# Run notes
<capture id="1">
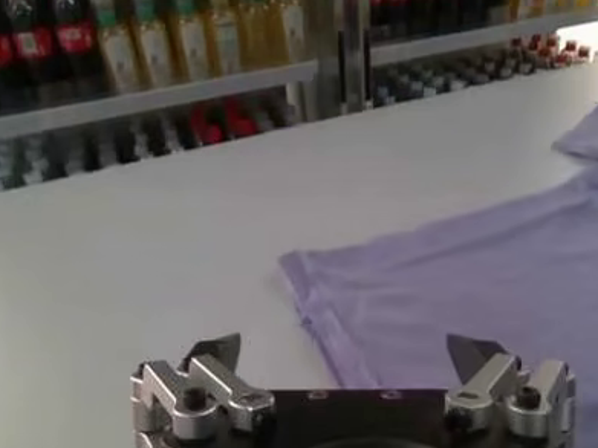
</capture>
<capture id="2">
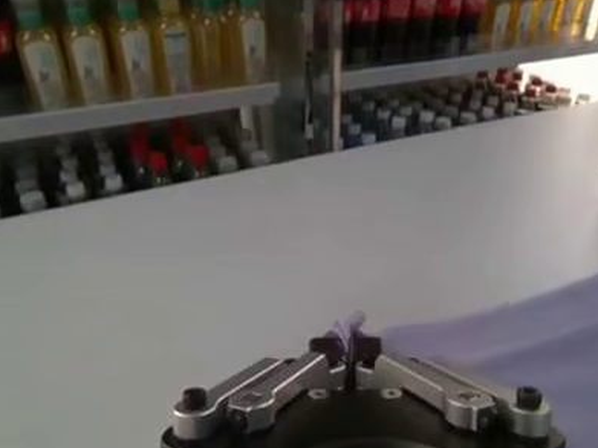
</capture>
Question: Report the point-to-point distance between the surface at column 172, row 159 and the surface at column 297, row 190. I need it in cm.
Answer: around 63.1 centimeters

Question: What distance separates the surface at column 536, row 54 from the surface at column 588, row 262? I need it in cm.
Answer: around 106.9 centimeters

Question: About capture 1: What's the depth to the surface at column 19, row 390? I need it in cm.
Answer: around 31.0 centimeters

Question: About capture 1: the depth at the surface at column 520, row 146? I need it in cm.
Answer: around 52.8 centimeters

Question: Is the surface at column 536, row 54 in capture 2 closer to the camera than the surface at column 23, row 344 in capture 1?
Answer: nope

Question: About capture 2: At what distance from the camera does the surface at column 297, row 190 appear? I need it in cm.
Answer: around 43.8 centimeters

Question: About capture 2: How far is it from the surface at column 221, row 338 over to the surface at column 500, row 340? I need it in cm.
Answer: around 15.6 centimeters

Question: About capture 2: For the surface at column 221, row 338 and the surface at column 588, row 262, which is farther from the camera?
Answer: the surface at column 588, row 262

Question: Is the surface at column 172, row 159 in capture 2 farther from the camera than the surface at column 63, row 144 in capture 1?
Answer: nope

